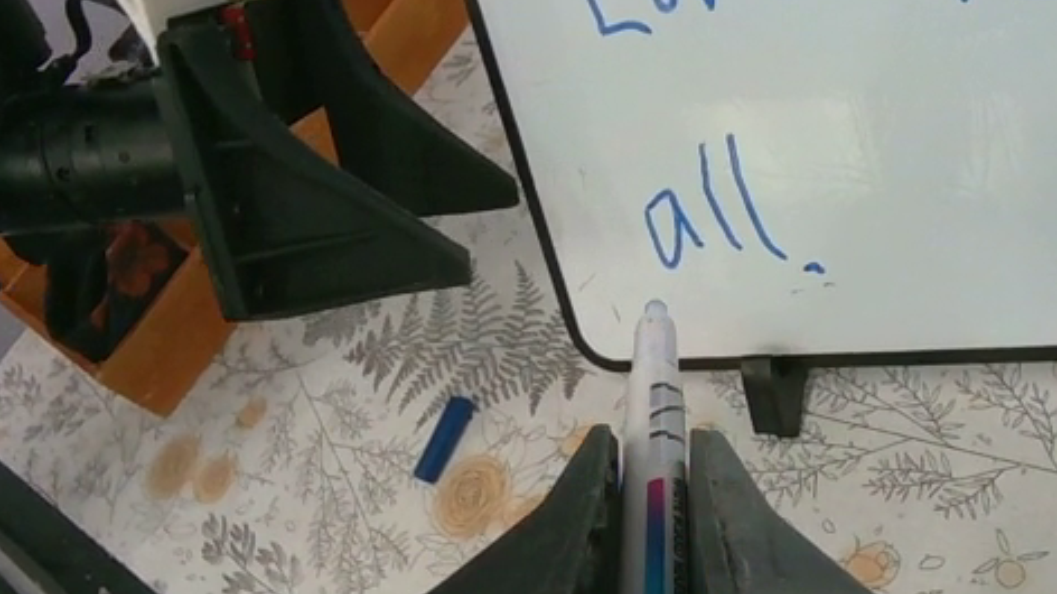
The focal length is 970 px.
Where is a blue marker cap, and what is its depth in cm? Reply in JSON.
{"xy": [455, 418], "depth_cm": 45.2}
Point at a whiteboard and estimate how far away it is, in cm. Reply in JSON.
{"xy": [975, 77], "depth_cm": 29.3}
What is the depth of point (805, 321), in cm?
35.6
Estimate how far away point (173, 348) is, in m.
0.550
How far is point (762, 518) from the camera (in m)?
0.106
